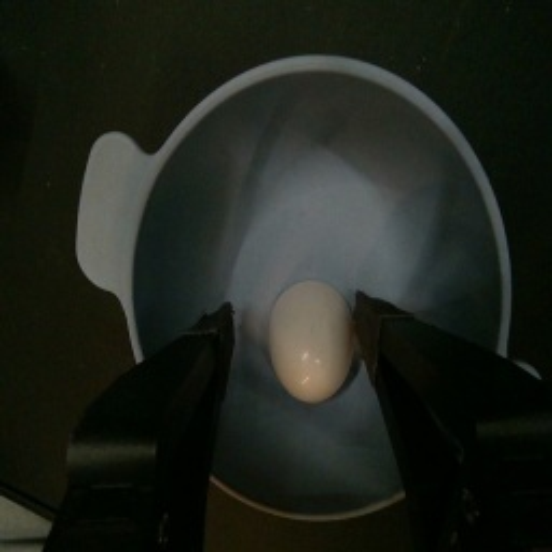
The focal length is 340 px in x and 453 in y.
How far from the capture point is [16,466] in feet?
0.670

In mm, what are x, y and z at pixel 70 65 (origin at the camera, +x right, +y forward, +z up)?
(-90, 145, 68)

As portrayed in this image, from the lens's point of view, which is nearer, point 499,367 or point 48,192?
point 499,367

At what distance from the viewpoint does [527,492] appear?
6.7 centimetres

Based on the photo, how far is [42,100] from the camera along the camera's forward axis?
15.0 cm

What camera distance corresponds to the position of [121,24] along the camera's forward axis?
13.9 cm

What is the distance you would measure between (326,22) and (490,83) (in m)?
0.065

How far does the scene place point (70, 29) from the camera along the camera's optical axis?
0.465 feet

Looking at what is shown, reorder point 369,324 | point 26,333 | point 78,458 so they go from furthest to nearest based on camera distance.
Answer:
point 26,333
point 369,324
point 78,458

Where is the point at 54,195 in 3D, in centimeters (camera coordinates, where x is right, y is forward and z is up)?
(-10.6, 16.0, 2.8)

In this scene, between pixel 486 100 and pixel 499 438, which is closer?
pixel 499 438

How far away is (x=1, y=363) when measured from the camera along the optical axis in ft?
0.614

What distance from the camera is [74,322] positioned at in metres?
0.175

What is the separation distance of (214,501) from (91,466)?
0.135 m

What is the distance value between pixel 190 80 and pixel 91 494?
118 millimetres

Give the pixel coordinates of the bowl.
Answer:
(152,259)

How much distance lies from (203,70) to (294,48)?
0.038 metres

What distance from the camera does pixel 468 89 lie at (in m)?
0.129
